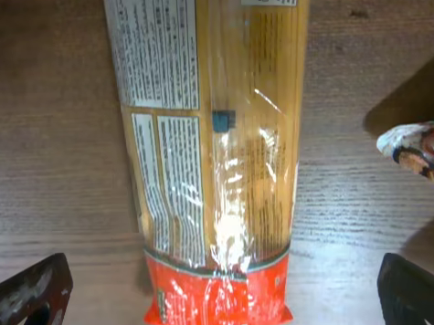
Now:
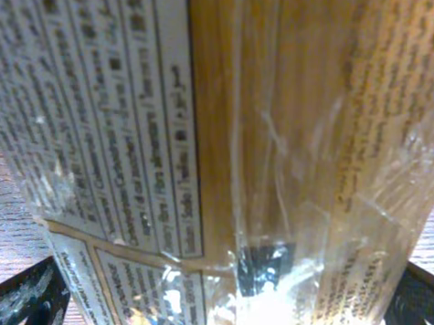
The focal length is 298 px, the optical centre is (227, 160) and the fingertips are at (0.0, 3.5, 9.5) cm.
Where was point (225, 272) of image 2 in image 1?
[207, 117]
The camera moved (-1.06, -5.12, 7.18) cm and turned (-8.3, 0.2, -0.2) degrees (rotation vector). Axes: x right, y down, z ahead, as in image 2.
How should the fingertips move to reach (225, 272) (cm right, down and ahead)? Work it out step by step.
In image 1: (207, 117)
Lens distortion: small
Without the rotation = (207, 117) rotated by (8.3, -0.2, 0.2) degrees = (206, 72)
Disparity in y = 72 − 272 = -200 px
Pixels from centre = 72 − 160 = -88 px
Depth = (focal length × move down − pixels from centre × move ahead) / disparity = (298 × (-5.12) − (-88) × 7.18) / (-200) = (-1525.76 − (-631.84)) / (-200) = -893.92 / (-200) = 4.5 cm
Right of the camera = (x − centre x) × depth / focal length = (225 − 227) × 4.5 / 298 = 0.0 cm
Down from the camera = (y − centre y) × depth / focal length = (272 − 160) × 4.5 / 298 = 1.7 cm
From the fingertips = (right, down, depth) − fingertips = (0.0, 1.7, 4.5) − (0.0, 3.5, 9.5) = (0.0, -1.8, -5.0) cm
Between the fingers? no
